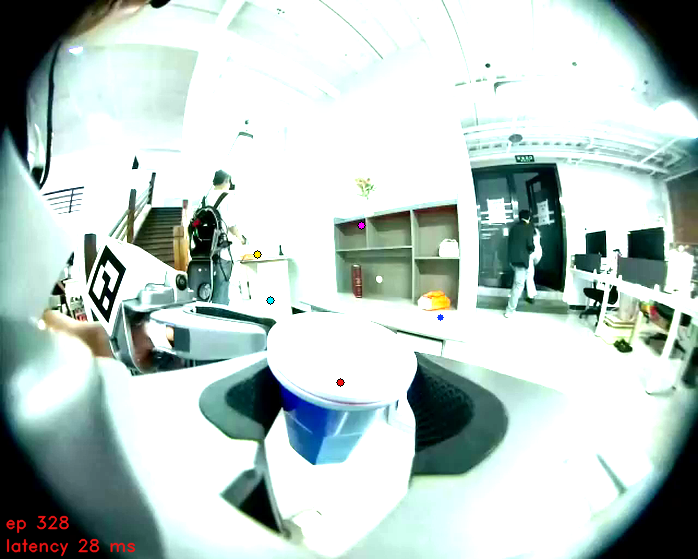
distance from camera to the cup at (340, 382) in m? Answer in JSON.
{"value_m": 0.10}

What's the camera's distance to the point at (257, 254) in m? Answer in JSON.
{"value_m": 2.00}

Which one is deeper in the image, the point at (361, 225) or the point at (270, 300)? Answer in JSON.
{"value": "point at (270, 300)"}

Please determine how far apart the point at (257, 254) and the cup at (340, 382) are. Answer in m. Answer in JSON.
{"value_m": 2.29}

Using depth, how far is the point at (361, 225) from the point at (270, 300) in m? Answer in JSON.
{"value_m": 1.08}

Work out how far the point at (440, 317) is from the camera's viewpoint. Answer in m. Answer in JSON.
{"value_m": 0.72}

